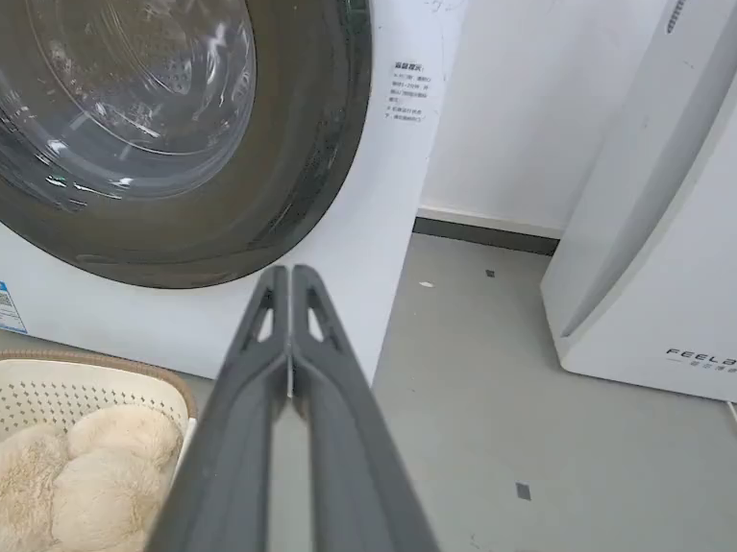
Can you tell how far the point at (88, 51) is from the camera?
Roughly 0.422m.

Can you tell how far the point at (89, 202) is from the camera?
Roughly 0.472m.

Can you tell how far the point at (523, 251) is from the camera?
Roughly 1.077m.

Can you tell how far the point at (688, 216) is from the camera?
Roughly 0.605m.

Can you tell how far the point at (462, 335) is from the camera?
Roughly 0.861m.

